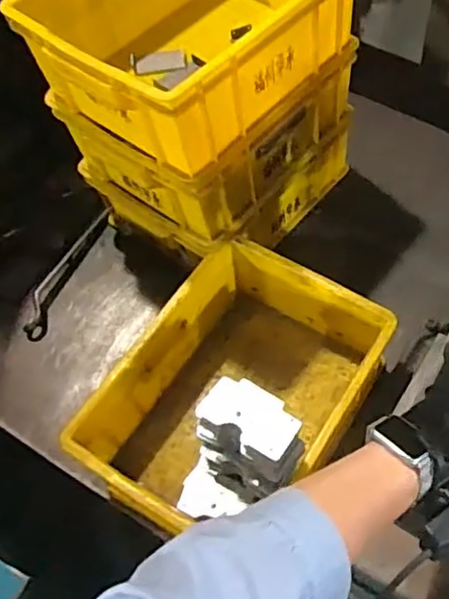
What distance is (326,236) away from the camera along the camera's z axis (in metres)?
0.864

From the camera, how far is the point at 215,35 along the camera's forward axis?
815 millimetres

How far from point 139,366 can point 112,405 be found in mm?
55

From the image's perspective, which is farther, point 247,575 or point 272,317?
point 272,317

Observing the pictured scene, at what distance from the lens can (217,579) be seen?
0.315 metres

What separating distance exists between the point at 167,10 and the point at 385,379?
1.953ft

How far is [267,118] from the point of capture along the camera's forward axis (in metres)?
0.740

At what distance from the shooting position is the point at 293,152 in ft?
2.748

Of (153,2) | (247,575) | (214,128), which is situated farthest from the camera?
(153,2)

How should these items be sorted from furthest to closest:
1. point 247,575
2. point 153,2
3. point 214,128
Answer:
1. point 153,2
2. point 214,128
3. point 247,575

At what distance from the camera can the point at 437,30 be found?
1144 millimetres

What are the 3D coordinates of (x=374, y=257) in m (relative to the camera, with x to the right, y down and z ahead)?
(0.221, -0.060, 0.850)

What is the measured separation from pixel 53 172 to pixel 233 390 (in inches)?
25.14

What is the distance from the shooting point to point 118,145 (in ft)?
2.522

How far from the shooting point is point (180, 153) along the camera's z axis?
2.219 ft

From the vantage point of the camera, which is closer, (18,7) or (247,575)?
(247,575)

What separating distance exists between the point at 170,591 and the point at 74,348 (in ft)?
2.047

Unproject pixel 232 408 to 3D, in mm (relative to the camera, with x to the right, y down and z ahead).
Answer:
(12, 106, 591)

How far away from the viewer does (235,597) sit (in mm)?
312

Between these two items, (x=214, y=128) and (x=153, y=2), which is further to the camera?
(x=153, y=2)

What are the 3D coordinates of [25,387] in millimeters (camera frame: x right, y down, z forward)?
(-261, 121, 884)

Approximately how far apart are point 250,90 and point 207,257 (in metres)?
0.217

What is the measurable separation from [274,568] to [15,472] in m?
1.385
